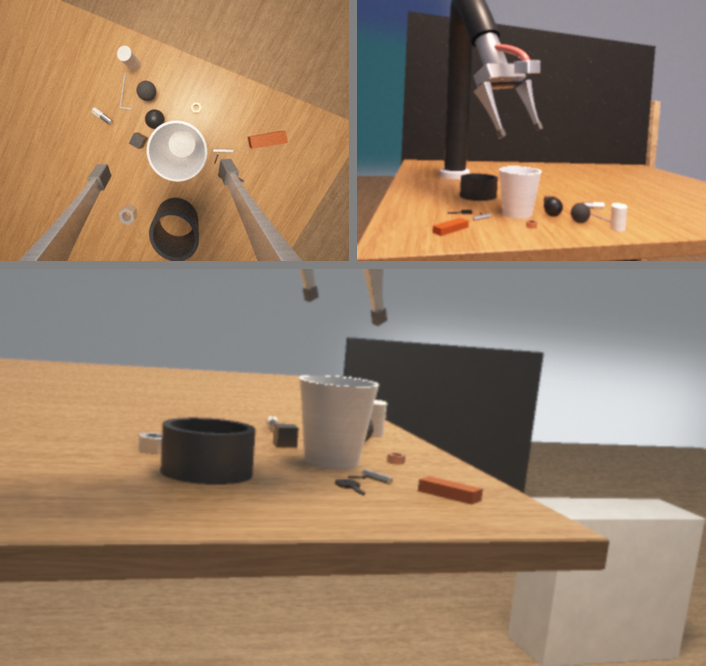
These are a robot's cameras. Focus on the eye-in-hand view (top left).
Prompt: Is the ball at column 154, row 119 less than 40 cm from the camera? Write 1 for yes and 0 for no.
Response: 1

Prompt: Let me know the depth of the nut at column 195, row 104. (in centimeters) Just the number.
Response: 27.2

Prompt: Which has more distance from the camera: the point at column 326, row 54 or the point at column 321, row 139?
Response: point at column 326, row 54

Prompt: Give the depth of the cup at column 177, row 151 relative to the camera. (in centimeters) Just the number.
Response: 28.2

